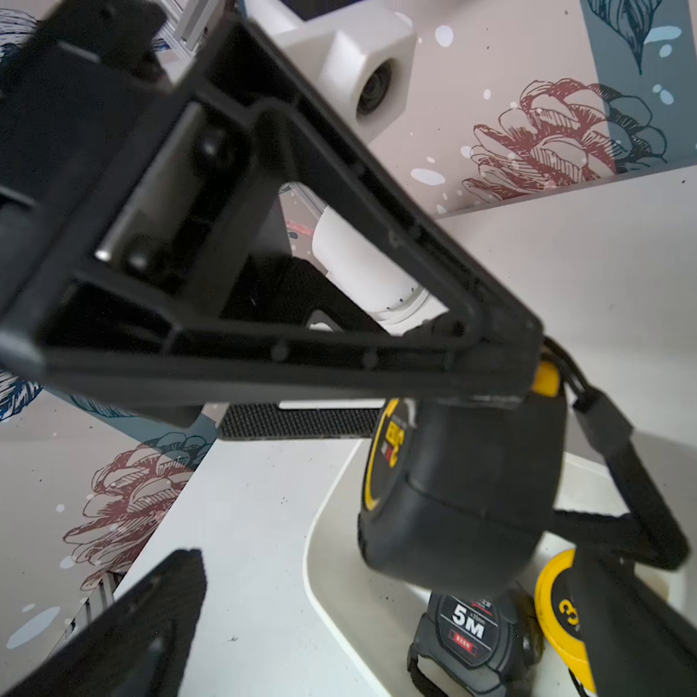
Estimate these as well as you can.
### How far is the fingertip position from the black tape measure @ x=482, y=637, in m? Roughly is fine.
The straight-line distance between the gripper tips and the black tape measure @ x=482, y=637 is 0.18 meters.

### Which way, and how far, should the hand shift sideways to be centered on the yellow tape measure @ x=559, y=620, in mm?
Seen from the wrist camera, the yellow tape measure @ x=559, y=620 is offset from the fingertips by 99 millimeters right.

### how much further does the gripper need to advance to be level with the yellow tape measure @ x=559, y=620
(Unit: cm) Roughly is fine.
Along the tool axis, the yellow tape measure @ x=559, y=620 sits beyond the tool tip by 7 centimeters.

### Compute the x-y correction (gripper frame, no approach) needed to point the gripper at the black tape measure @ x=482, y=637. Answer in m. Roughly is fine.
The in-plane displacement from the gripper axis to the black tape measure @ x=482, y=637 amounts to 0.06 meters right and 0.16 meters down.

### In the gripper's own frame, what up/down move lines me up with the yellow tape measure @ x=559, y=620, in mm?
The TCP, moving up or down in gripper coordinates to center on the yellow tape measure @ x=559, y=620, needs to go 146 millimeters down.

